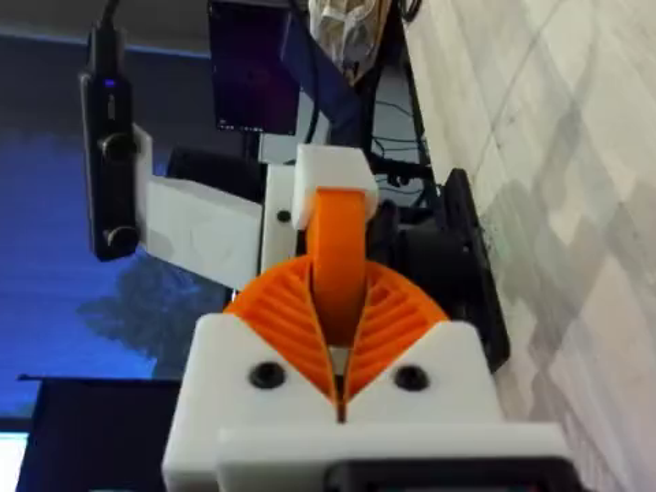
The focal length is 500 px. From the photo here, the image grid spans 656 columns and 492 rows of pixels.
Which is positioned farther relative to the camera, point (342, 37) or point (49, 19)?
point (49, 19)

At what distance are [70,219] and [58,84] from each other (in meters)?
0.965

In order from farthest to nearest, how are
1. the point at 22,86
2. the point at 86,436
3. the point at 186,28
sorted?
the point at 186,28 → the point at 22,86 → the point at 86,436

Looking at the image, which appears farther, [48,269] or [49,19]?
[49,19]

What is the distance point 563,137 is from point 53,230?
262.5 centimetres

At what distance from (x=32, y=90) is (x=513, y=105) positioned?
10.461ft

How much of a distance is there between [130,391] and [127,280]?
819 mm

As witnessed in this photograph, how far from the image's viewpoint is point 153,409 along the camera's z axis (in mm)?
1698

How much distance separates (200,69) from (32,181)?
4.050 feet

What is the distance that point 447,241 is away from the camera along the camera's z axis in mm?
449

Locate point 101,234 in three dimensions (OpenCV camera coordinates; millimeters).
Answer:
(-146, -8, 322)

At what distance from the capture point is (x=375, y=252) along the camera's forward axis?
34.8 cm

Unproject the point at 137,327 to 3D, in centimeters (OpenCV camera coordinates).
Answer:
(-88.5, 37.8, 232.7)

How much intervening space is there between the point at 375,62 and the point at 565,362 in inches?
39.27

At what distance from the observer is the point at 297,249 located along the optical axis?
0.918 feet

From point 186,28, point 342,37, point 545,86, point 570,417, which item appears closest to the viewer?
point 570,417

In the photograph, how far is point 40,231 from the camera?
2.458 m

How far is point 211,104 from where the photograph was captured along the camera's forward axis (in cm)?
306.0

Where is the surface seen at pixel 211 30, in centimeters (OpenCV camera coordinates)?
(-38.3, -70.7, 162.9)

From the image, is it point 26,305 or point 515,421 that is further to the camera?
point 26,305

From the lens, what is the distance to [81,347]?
2.235 meters

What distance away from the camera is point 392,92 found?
2641 millimetres

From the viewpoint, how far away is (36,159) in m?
2.655
